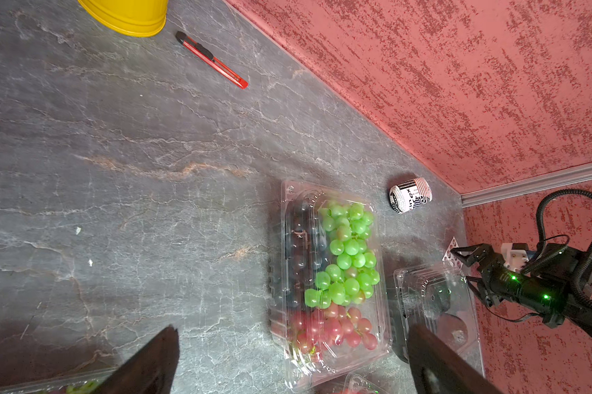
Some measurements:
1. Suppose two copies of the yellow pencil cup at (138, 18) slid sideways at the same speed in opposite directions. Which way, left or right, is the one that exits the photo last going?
Right
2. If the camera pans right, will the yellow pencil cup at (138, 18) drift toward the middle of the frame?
No
